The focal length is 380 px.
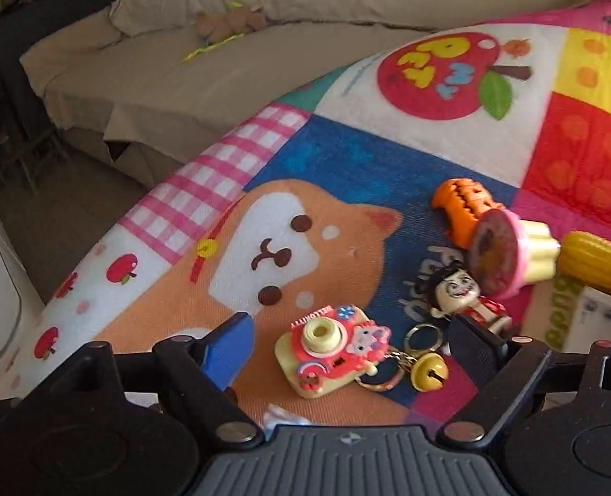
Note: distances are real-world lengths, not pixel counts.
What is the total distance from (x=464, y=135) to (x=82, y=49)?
2124 millimetres

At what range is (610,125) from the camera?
23.3 cm

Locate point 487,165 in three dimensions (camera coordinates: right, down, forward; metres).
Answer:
(0.147, -0.066, 0.284)

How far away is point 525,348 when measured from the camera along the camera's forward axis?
8.1 cm

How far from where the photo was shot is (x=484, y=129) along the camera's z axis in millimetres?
285

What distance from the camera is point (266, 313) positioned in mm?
249

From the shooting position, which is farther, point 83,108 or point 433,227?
point 83,108

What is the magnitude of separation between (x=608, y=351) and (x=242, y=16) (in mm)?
1376

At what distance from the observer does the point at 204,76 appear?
2.874 ft

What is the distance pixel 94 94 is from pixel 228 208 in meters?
1.128

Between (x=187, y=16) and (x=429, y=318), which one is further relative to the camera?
(x=187, y=16)

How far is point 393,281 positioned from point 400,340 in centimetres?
4.5

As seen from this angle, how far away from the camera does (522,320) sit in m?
0.208

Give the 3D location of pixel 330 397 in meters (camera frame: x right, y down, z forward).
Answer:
(0.012, 0.083, 0.202)

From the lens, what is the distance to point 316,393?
194 millimetres

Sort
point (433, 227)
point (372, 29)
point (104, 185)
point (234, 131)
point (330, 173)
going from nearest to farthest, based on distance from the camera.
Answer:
point (433, 227), point (330, 173), point (234, 131), point (372, 29), point (104, 185)

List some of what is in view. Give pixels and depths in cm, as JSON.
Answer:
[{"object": "yellow corn toy", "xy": [599, 265], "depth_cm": 19.5}, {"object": "pink-topped stamp toy", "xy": [506, 257], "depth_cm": 19.9}, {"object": "gold bell", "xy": [430, 372], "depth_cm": 18.8}, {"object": "white card", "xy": [605, 317], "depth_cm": 18.1}, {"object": "orange toy", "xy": [467, 203], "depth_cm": 24.4}, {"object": "beige sofa", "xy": [294, 11], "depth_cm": 111.5}]

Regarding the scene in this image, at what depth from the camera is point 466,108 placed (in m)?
0.293
